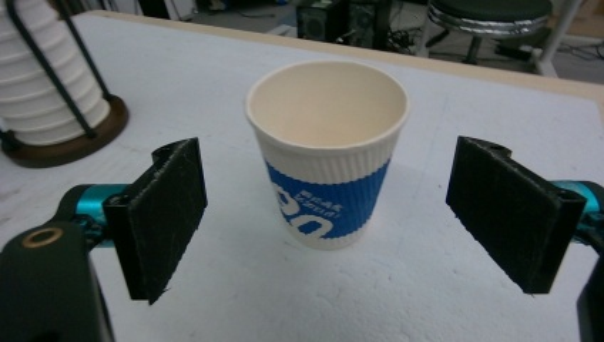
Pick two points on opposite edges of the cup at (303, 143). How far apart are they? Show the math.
Physical span ≈ 6.8 cm
Endpoints: (250, 124), (385, 172)
Apparent span = √((385 - 250)² + (172 - 124)²) = 143 px
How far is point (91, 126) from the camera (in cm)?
27.8
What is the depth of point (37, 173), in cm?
25.8
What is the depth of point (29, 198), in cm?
23.7
